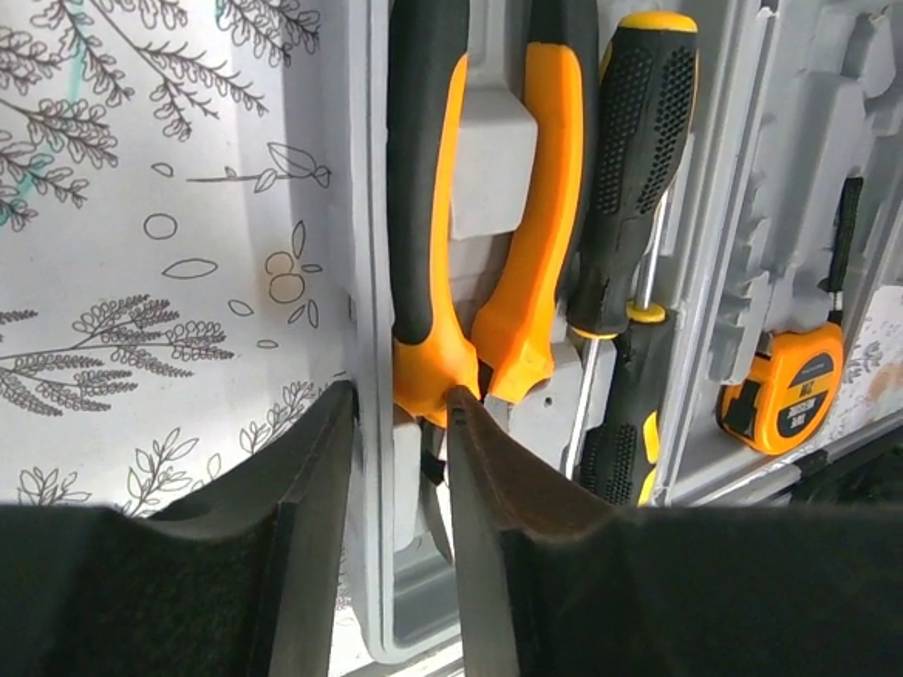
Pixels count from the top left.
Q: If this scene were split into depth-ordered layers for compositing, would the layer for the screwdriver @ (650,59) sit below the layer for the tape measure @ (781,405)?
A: no
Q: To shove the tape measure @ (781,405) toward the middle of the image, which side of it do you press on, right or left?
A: right
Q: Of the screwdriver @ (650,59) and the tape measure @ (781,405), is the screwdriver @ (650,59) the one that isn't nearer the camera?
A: no
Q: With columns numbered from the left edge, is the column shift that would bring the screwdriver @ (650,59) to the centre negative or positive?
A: negative
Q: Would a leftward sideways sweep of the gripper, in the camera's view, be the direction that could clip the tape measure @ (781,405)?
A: no
